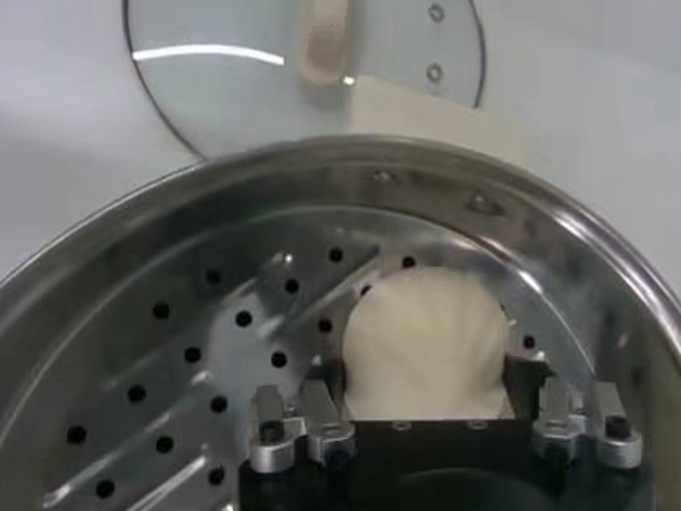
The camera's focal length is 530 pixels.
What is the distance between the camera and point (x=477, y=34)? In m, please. 0.451 m
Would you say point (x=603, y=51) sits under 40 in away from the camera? yep
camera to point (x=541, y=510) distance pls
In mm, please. 124 mm
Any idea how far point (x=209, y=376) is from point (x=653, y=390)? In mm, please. 205 mm
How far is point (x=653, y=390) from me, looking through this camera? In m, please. 0.237 m
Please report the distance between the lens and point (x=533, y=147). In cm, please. 44.3 cm
